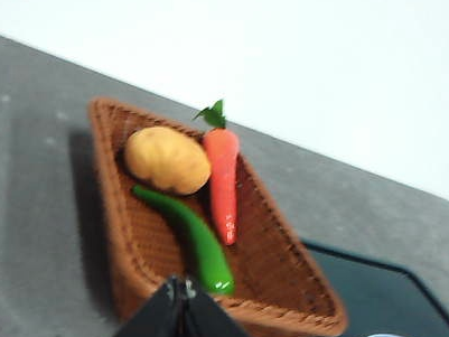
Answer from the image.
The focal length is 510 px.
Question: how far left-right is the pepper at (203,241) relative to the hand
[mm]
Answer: Right 19 millimetres

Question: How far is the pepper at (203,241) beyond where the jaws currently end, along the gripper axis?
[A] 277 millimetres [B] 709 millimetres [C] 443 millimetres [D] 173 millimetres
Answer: [A]

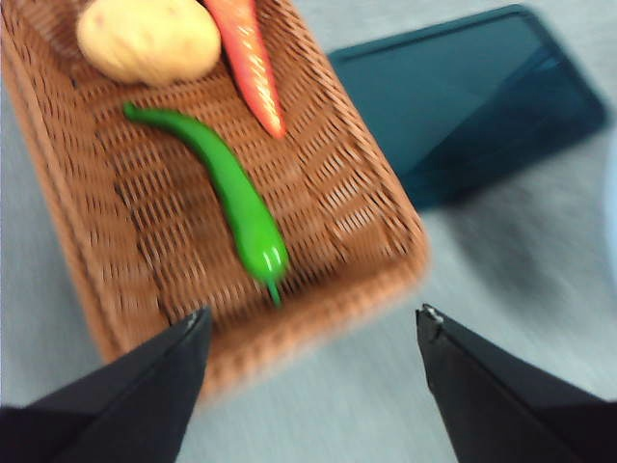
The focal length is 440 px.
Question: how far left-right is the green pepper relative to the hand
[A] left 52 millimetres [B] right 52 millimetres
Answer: [A]

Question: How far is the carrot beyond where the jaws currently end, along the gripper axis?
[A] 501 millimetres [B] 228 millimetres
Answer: [B]

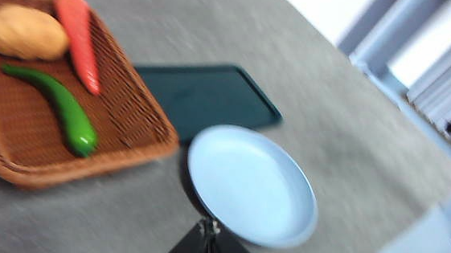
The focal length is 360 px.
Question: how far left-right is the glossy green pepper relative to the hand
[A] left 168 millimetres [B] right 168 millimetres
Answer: [A]

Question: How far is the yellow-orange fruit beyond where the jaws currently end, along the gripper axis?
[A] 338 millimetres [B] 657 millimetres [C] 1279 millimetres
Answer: [A]

